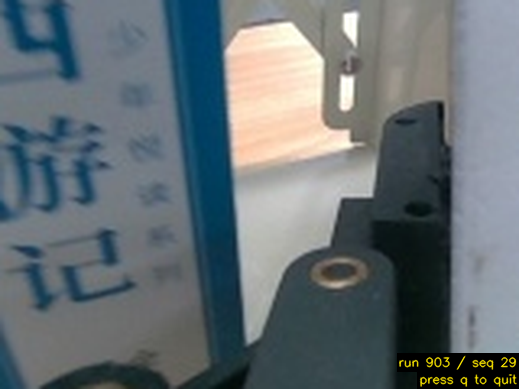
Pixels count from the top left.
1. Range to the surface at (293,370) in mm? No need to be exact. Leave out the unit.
63
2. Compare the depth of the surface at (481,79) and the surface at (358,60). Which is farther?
surface at (358,60)
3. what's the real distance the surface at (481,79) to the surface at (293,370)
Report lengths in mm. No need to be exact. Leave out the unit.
30
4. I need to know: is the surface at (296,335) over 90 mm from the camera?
nope
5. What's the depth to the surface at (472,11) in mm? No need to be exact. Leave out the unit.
56
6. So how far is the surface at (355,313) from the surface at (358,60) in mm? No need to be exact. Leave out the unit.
241
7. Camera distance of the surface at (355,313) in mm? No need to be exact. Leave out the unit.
70
